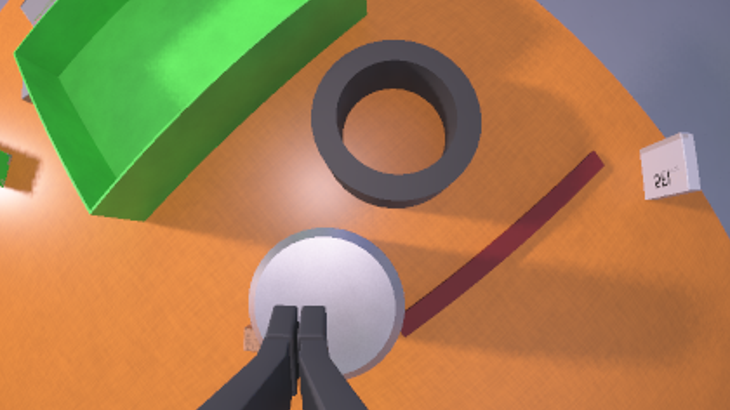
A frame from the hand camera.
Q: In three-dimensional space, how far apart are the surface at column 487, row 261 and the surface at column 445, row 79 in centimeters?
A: 13
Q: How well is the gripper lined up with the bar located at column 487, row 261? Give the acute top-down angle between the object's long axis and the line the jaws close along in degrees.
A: 37
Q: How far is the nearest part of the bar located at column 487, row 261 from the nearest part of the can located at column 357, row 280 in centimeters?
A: 1
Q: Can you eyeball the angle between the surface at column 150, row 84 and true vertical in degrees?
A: 90
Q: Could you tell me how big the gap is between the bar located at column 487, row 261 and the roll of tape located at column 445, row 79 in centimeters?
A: 5
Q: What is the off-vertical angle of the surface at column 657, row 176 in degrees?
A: 0
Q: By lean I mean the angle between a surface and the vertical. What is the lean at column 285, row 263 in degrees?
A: 89
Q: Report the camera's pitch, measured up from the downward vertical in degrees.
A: 6
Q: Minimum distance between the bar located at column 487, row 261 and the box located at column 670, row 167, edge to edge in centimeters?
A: 5
